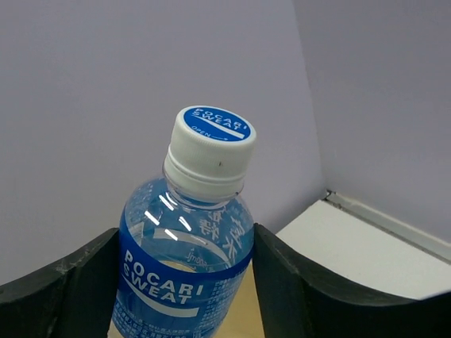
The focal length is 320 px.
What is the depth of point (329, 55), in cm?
51.5
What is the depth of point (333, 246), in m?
0.594
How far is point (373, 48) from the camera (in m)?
0.443
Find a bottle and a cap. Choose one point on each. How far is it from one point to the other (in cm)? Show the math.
Bottle: pixel (186, 224), depth: about 11.6 cm
Cap: pixel (210, 152), depth: about 10.3 cm
Offset across the image: about 2.6 cm
Depth offset = 11.6 - 10.3 = 1.3 cm
Total distance = sqrt(offset across the image^2 + depth offset^2) = sqrt(2.6^2 + 1.3^2) = 2.9 cm
